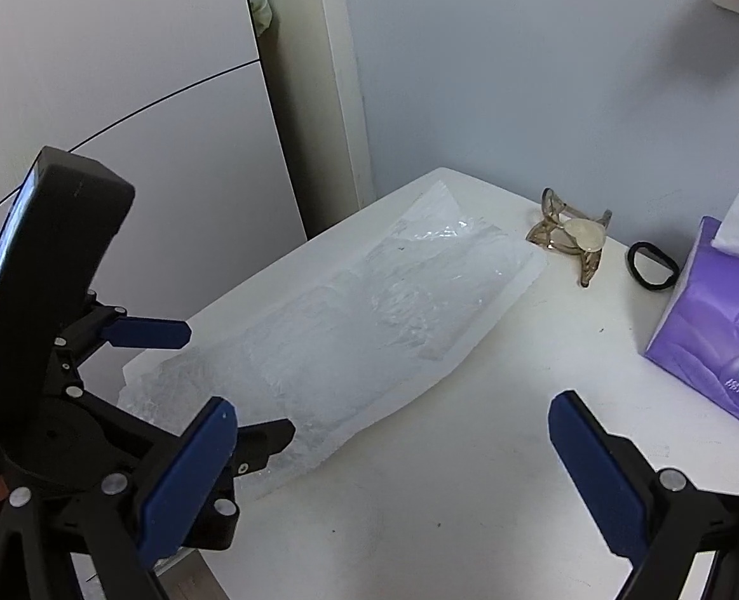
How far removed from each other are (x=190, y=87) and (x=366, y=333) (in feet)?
0.895

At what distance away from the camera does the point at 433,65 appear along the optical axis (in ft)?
0.931

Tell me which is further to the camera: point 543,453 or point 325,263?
point 325,263

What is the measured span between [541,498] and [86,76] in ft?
1.350

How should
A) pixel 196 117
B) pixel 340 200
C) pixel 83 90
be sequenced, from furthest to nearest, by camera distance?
pixel 340 200 → pixel 196 117 → pixel 83 90

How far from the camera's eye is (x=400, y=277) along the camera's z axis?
24.5 centimetres

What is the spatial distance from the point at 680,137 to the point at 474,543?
25.0cm

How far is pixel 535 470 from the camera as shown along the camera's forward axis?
150mm

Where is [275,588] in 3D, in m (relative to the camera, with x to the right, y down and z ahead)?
(-0.041, 0.121, 0.130)

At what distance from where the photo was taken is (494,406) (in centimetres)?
17.6

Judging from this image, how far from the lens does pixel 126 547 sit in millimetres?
45

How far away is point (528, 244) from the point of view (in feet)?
0.800

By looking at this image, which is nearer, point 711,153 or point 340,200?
point 711,153

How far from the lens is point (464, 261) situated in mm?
244

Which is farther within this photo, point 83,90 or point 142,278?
point 142,278

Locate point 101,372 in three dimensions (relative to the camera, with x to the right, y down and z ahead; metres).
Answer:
(-0.300, 0.080, 0.364)

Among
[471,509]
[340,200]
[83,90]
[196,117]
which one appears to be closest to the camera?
[471,509]

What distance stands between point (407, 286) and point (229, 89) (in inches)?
10.04

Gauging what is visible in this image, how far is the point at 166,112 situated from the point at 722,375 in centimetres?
43.1

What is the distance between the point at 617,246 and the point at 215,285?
38.8 centimetres

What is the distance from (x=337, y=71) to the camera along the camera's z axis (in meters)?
0.336

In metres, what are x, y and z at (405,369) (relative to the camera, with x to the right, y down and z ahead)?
(0.018, 0.036, 0.199)

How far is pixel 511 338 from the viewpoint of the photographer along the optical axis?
0.201m
